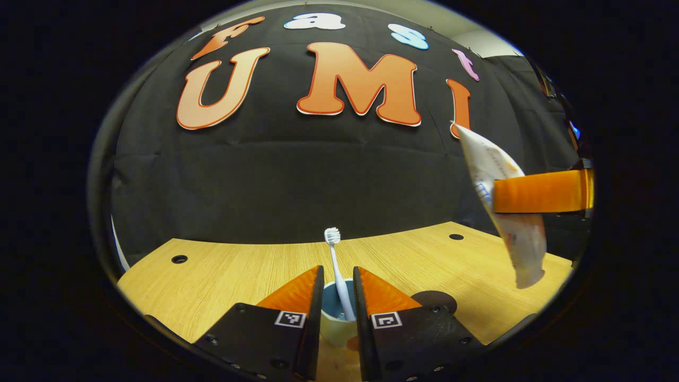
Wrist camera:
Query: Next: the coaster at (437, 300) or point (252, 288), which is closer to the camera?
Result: the coaster at (437, 300)
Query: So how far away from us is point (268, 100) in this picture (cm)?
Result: about 35.9 centimetres
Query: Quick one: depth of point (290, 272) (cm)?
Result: about 34.4 centimetres
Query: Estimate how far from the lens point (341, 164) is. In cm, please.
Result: about 45.6 centimetres
